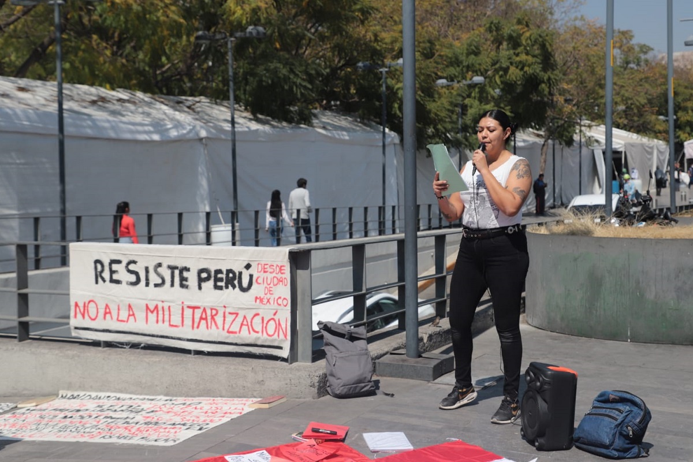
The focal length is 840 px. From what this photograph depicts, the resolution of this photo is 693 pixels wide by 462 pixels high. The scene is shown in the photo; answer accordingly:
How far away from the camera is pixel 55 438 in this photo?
5711 mm

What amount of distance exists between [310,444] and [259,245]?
16781 mm

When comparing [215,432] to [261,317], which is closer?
[215,432]

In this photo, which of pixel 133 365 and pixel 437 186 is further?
pixel 133 365

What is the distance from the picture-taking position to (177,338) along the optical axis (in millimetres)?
7031

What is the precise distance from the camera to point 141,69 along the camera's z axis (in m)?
28.8

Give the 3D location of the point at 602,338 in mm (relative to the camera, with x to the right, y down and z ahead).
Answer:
(2539, 1068, 8289)

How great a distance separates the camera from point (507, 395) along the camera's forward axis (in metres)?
5.32

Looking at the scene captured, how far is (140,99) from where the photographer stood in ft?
71.6

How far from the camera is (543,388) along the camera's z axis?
189 inches

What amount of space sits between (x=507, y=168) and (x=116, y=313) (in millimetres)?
3877

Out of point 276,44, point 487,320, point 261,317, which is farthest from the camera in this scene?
point 276,44

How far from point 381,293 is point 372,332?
194 inches

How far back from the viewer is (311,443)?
191 inches

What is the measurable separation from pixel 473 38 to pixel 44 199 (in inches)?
964

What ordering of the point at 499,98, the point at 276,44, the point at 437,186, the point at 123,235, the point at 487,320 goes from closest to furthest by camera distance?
the point at 437,186
the point at 487,320
the point at 123,235
the point at 276,44
the point at 499,98

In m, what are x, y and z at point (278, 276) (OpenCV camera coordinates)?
(-0.52, 0.35, 6.45)

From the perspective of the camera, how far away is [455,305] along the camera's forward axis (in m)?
5.49

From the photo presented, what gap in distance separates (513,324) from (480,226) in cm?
66

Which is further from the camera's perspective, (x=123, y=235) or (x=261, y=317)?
(x=123, y=235)

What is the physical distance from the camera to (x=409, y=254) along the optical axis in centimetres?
684

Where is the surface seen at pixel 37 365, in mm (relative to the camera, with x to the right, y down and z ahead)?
(-2838, 1234, 7688)

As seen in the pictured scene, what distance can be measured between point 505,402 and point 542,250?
12.4ft
